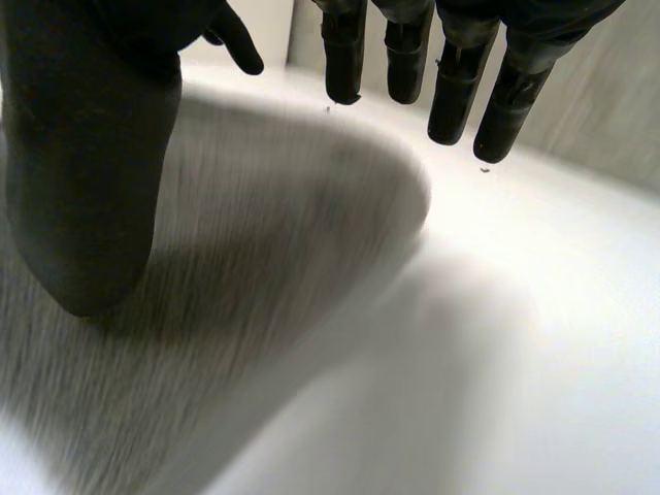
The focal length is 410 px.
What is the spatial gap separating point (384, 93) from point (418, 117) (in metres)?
0.107

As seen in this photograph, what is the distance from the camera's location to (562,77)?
55.1cm

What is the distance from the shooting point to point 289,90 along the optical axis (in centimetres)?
72.3

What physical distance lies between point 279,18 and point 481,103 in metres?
0.457

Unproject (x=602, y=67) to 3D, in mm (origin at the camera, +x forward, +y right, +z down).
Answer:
(518, 356, -227)

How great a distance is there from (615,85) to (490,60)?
17.2 centimetres

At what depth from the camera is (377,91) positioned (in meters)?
0.760

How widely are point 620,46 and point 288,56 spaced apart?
62.0cm

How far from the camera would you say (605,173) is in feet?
1.785

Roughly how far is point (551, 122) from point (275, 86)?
451mm

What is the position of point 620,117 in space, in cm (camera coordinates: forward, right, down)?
(51.8, 37.8, -16.4)

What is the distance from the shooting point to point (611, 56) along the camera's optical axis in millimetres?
509

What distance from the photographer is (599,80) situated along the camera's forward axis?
52.4cm

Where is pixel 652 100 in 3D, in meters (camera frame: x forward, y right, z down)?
(0.493, 0.399, -0.176)

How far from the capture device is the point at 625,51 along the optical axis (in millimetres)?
498

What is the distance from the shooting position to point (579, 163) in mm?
563

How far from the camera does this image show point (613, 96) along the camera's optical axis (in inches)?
20.37
